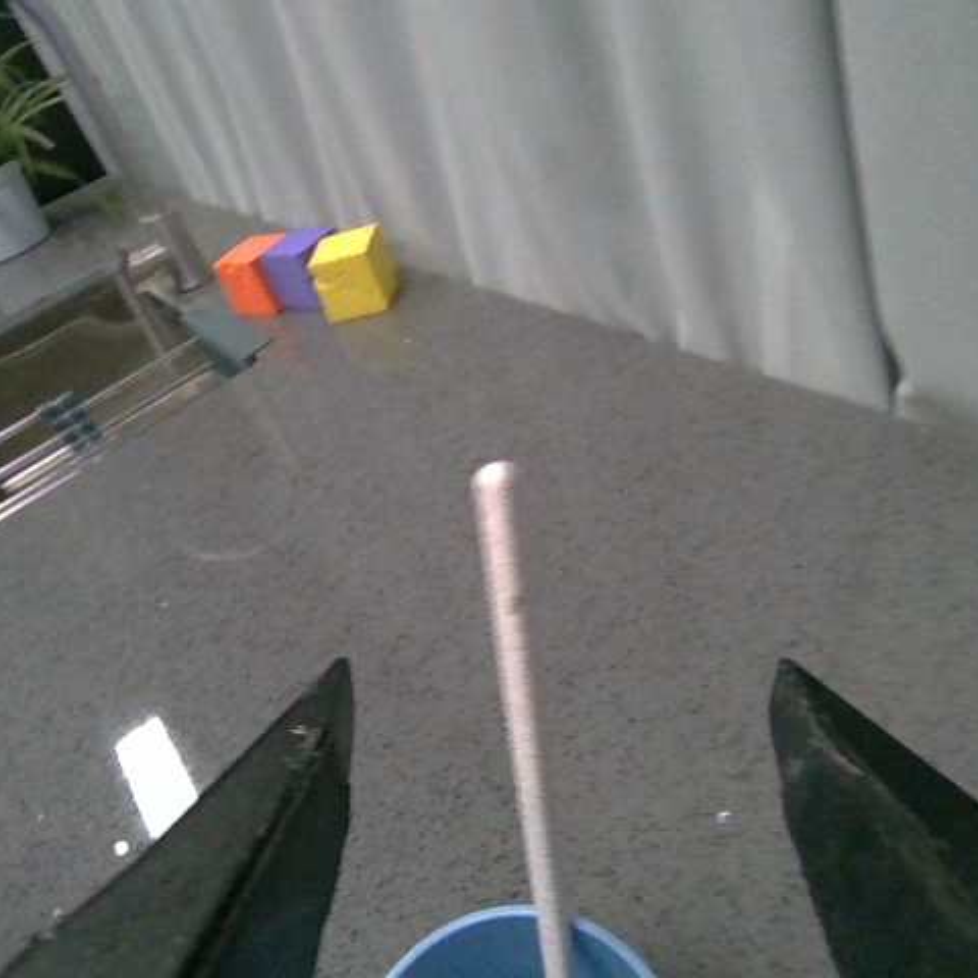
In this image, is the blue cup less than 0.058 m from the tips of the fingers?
No
